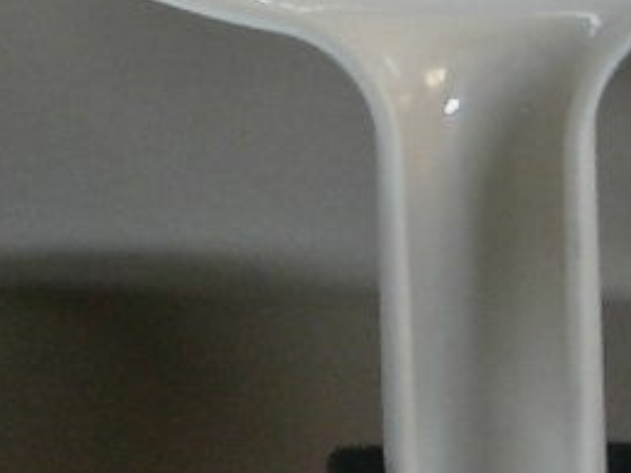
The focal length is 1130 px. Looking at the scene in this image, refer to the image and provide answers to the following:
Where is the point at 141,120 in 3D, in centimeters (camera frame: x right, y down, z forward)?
(-3.7, -2.5, 24.4)

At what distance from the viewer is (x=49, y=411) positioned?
26.1 centimetres

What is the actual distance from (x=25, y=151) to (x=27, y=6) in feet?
0.10

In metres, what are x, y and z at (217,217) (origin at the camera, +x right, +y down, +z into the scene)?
(-0.021, -0.004, 0.246)

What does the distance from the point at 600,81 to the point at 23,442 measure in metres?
0.16

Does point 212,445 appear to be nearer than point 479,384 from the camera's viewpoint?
No

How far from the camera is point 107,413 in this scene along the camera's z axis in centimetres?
25.9

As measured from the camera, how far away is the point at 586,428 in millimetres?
154

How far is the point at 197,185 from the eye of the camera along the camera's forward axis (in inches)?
9.65

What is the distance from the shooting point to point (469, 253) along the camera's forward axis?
0.543 ft

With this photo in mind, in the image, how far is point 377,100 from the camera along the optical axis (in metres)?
0.17

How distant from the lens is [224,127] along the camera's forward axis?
241mm

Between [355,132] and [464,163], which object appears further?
[355,132]

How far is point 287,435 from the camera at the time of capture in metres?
0.25

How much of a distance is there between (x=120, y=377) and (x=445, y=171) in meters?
0.12

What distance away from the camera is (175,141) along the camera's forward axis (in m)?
0.24

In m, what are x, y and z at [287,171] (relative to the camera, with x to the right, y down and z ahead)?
(-0.006, -0.014, 0.241)

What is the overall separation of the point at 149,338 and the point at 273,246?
3.5cm

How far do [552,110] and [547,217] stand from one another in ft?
0.05

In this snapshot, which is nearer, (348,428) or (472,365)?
(472,365)
